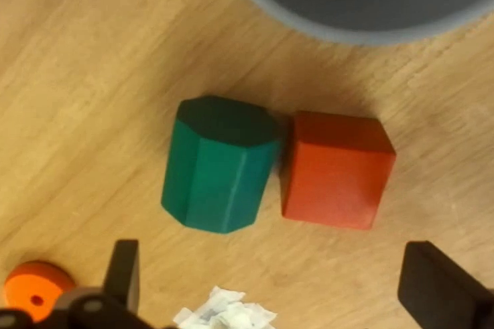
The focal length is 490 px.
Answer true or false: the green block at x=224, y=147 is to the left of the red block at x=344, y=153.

true

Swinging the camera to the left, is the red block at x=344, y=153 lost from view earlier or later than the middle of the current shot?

earlier

